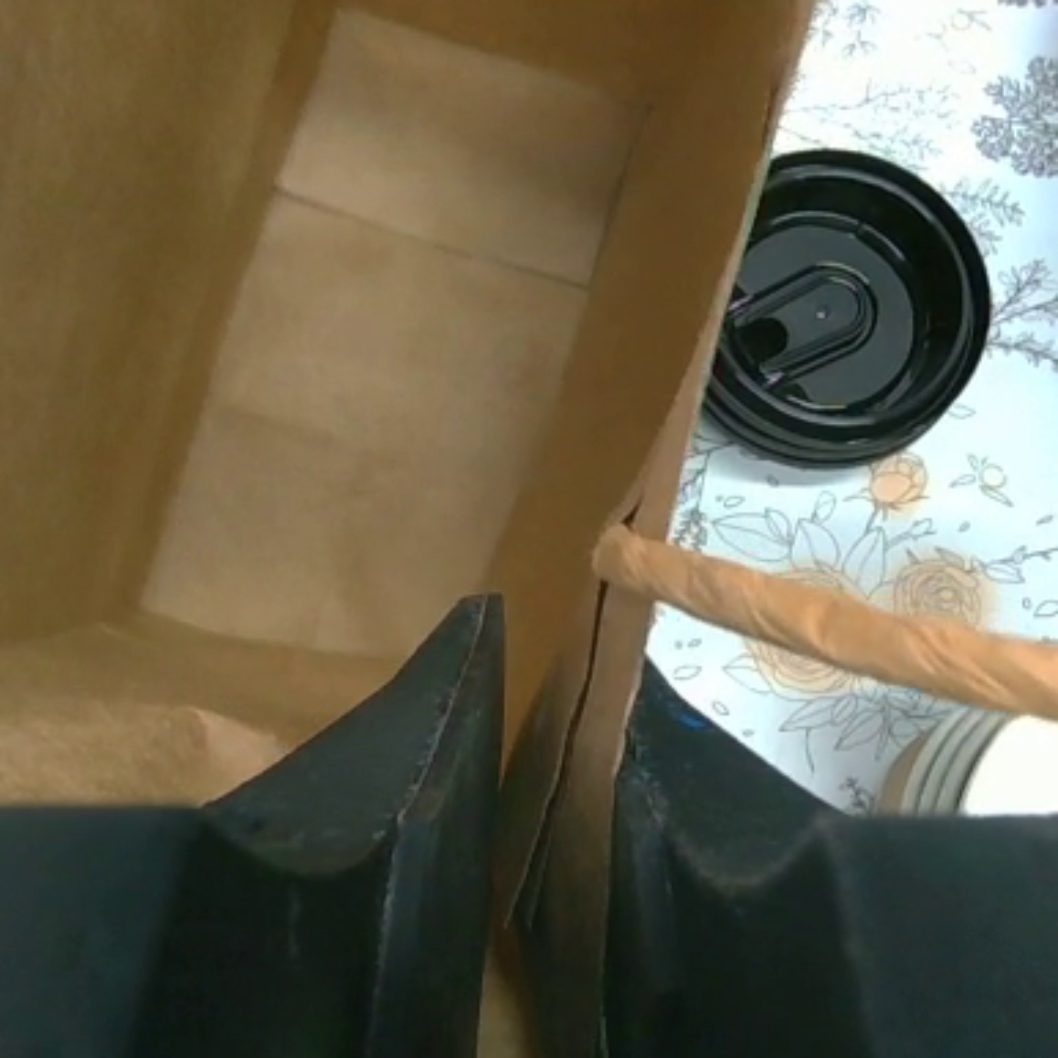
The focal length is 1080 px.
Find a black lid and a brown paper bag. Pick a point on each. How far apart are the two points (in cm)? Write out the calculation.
Black lid: pixel (859, 311), depth ≈ 32.5 cm
Brown paper bag: pixel (220, 228), depth ≈ 27.3 cm
Offset across the image ≈ 17.8 cm
Depth offset = 32.5 - 27.3 = 5.2 cm
Distance = √(offset across the image² + depth offset²) = √(17.8² + 5.2²) = 18.5 cm
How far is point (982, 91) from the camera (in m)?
0.365
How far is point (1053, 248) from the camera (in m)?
0.352
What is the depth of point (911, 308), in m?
0.326
